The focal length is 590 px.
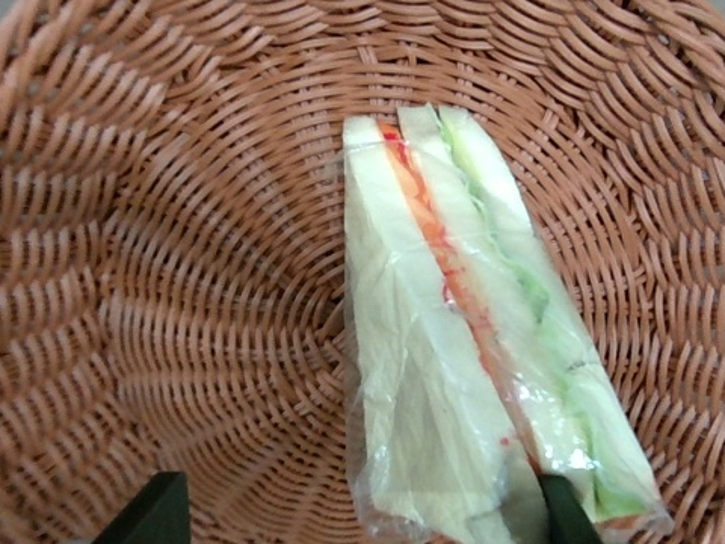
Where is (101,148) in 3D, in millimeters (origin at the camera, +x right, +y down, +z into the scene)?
(-91, -43, 214)

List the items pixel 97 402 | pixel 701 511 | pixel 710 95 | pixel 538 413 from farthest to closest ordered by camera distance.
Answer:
pixel 97 402 > pixel 701 511 > pixel 710 95 > pixel 538 413

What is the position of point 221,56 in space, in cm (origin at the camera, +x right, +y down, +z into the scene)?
(-4.9, -7.5, 21.1)

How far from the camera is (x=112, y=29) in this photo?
0.186 metres

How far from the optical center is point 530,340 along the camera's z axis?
0.156m

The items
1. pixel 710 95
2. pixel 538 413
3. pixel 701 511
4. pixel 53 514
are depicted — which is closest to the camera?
pixel 538 413

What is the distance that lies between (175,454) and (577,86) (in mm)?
212

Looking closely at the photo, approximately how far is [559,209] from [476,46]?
6.7 cm

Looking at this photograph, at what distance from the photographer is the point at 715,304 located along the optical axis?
0.659 feet

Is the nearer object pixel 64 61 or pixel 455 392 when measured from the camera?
pixel 455 392

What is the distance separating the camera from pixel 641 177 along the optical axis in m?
0.208

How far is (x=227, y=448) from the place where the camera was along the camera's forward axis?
0.243 metres

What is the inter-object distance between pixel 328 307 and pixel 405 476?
88 mm

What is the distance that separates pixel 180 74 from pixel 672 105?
6.53 inches

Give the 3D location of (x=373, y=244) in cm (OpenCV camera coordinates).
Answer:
(0.4, -0.8, 17.6)

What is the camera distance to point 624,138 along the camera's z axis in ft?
0.673

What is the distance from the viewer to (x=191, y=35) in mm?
200

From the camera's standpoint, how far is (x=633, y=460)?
5.64 inches

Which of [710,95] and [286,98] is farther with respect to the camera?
[286,98]

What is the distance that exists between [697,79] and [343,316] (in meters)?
0.144

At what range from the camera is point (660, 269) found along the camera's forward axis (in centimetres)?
21.7

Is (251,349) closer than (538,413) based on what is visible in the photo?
No

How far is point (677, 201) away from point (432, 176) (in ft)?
0.301
